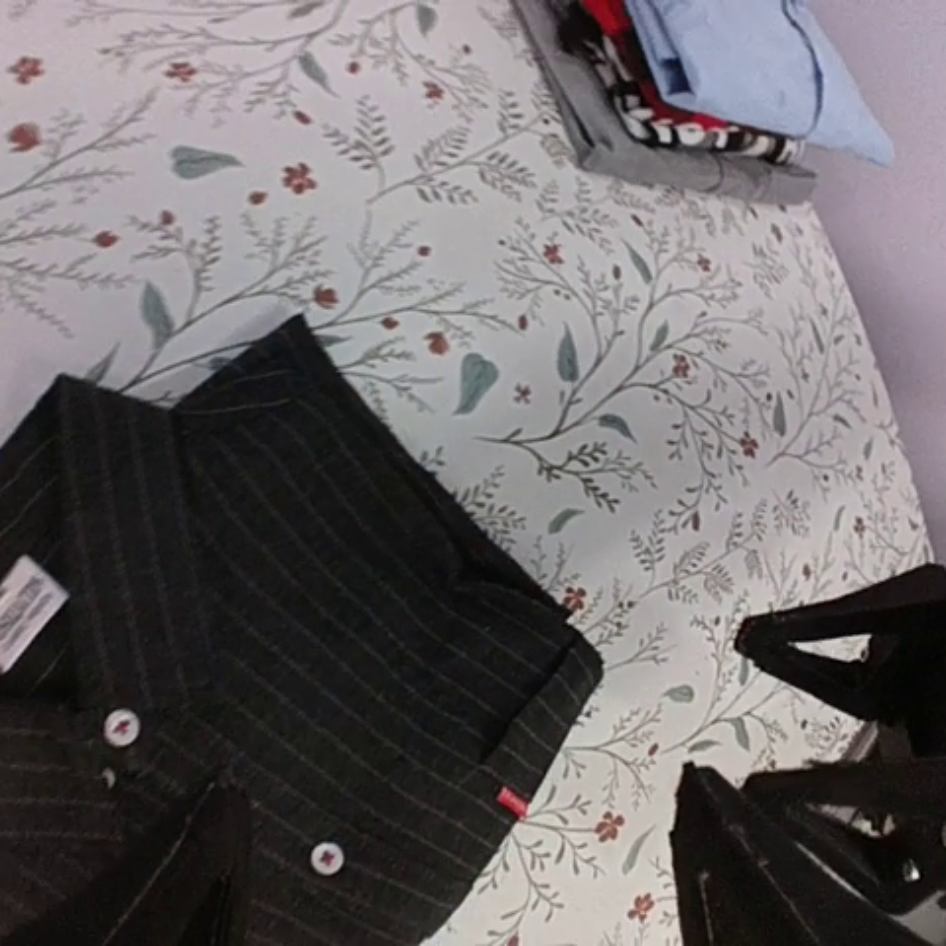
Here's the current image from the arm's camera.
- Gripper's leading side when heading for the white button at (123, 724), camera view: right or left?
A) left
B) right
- A
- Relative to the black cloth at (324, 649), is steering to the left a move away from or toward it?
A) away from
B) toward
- B
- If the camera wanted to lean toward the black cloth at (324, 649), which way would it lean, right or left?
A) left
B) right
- A
